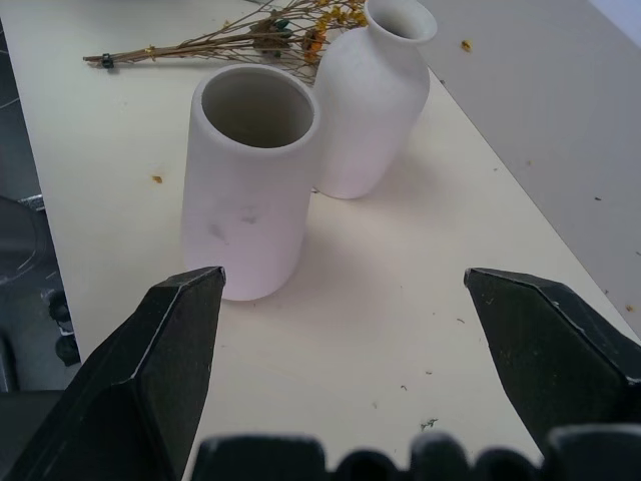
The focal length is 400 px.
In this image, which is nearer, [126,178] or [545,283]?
[545,283]

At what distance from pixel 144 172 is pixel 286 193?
0.563ft

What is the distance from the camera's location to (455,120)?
428 mm

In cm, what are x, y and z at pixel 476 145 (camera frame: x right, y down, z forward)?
(16.8, -10.0, 41.6)

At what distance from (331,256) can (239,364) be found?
105 millimetres

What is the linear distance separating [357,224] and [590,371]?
0.878ft

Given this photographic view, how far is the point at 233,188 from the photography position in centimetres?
17.8

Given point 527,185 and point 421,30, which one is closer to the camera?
point 421,30

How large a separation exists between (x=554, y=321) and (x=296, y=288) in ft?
0.742

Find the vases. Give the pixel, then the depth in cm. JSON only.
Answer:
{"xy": [251, 180], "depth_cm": 17.3}

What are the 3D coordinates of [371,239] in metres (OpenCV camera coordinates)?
(0.044, 0.000, 0.325)

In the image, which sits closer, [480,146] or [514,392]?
[514,392]

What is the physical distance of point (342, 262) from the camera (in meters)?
0.308

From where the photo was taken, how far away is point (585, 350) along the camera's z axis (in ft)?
0.208

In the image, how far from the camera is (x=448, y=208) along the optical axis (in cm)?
36.2

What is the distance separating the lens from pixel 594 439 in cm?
5.1

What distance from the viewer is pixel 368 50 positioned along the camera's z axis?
244 millimetres

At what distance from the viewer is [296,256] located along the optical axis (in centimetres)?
27.1
